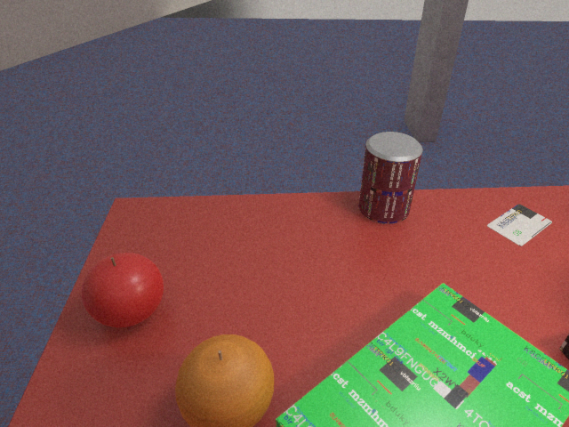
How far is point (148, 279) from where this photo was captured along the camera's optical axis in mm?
438

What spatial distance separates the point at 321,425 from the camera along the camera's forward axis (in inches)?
13.43

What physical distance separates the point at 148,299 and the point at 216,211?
8.01 inches

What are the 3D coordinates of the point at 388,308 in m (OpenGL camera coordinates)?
(0.118, -0.108, -0.471)

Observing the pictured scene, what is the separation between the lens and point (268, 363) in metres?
0.36

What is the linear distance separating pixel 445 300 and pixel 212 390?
254 millimetres

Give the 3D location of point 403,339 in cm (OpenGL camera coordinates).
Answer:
(11.5, -12.2, -40.1)

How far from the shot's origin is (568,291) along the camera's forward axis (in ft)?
1.58

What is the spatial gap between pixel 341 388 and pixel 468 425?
0.11m

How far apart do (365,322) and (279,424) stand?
0.15 metres

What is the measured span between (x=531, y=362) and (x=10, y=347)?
5.112 ft

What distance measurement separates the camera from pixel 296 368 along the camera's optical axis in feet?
1.37

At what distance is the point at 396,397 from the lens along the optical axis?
35.7 centimetres

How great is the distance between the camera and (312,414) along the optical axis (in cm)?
34.9

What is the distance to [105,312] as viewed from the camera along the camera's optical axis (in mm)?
423

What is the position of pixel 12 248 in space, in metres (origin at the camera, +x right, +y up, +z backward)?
(-1.089, -0.143, -1.799)

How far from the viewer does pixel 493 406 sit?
346 millimetres
